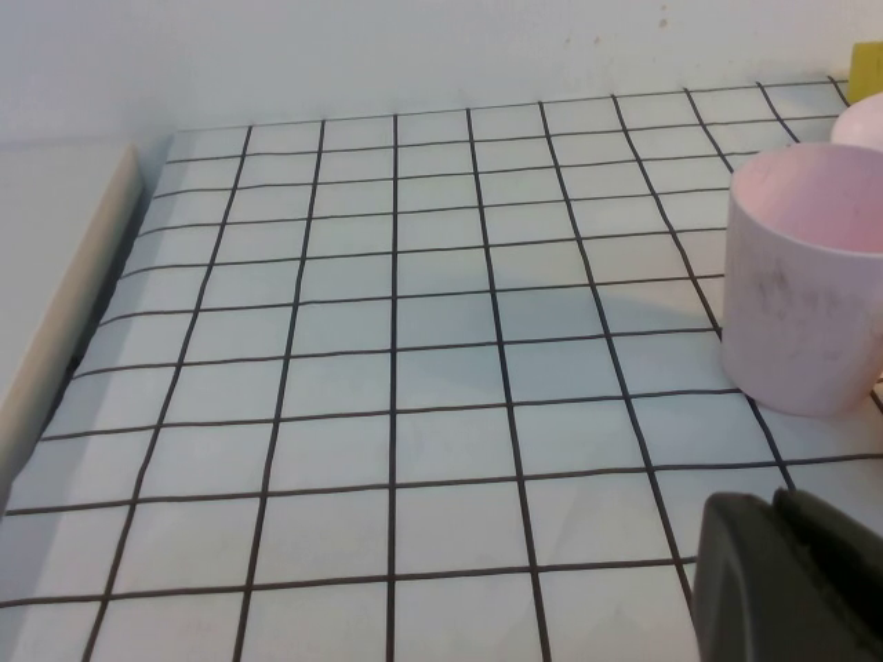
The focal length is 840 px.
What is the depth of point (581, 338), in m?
0.396
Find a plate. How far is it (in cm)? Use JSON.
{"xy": [862, 123], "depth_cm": 49.3}
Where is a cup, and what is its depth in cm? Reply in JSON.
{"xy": [807, 276], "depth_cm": 30.2}
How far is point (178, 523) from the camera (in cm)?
33.1
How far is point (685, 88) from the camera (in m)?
0.593
